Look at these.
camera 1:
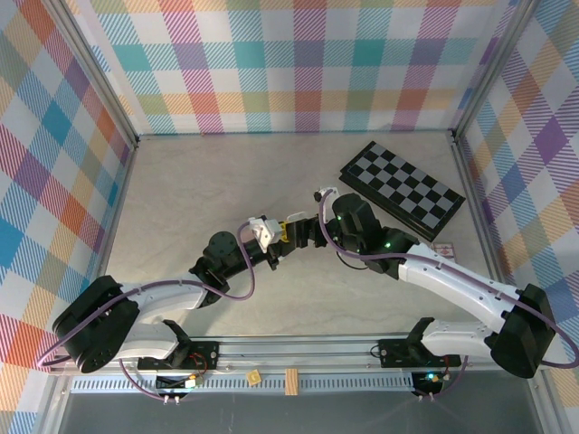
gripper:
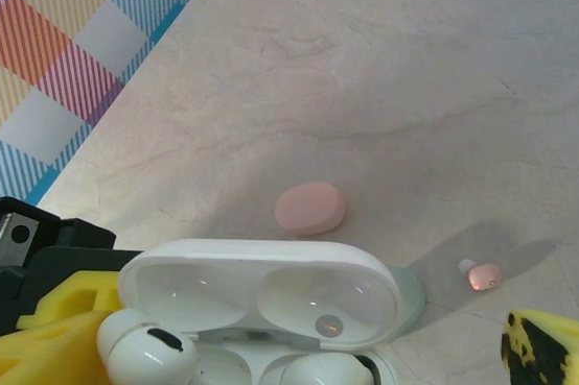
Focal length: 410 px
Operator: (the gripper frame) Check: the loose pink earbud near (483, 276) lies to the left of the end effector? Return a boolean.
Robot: False
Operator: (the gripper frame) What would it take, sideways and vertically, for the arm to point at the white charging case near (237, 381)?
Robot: Left 0.015 m, down 0.004 m.
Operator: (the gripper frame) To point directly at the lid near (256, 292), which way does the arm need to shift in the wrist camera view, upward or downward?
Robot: Up.
